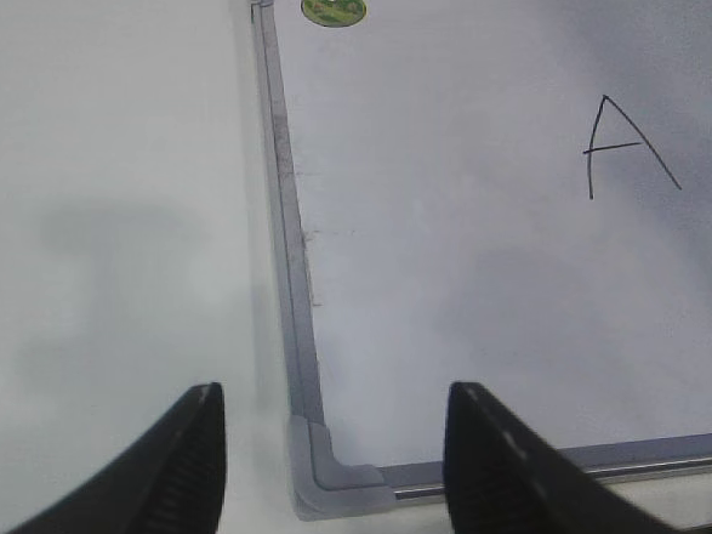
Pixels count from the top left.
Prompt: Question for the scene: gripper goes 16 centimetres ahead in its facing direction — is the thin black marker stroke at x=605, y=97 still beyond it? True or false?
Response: True

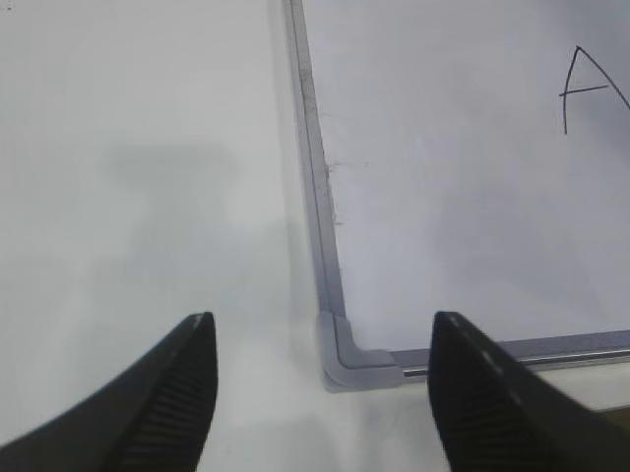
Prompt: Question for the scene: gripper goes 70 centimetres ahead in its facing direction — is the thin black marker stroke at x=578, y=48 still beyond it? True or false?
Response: False

